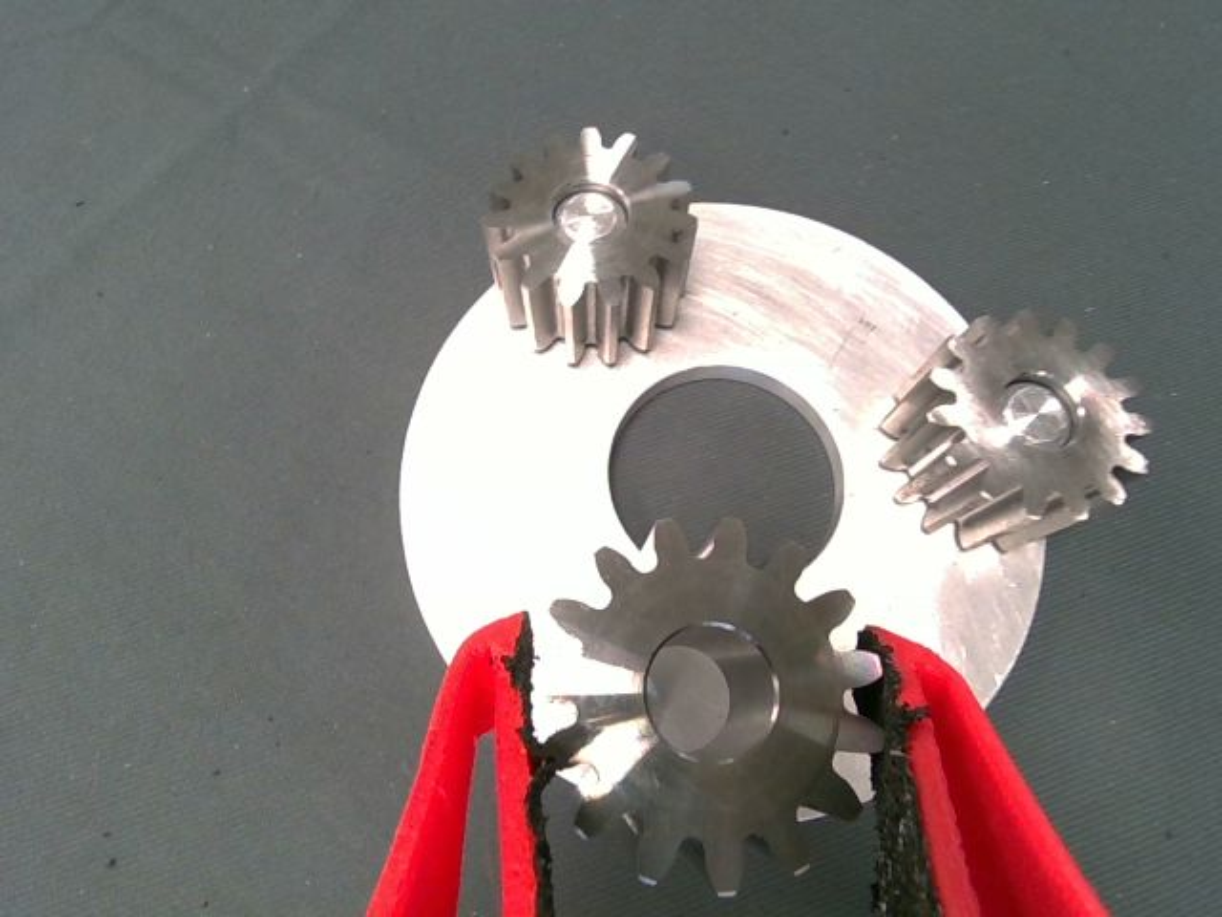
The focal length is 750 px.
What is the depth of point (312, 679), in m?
0.15
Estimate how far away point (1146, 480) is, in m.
0.17
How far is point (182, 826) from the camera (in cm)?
13.8
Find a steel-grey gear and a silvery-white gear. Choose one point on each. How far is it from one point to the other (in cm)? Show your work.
Steel-grey gear: at (728, 788), depth ~ 8.1 cm
Silvery-white gear: at (587, 234), depth ~ 14.5 cm
Difference in the image plane ~ 8.3 cm
Depth difference = 14.5 - 8.1 = 6.4 cm
Total distance = sqrt(difference in the image plane**2 + depth difference**2) = sqrt(8.3**2 + 6.4**2) = 10.5 cm
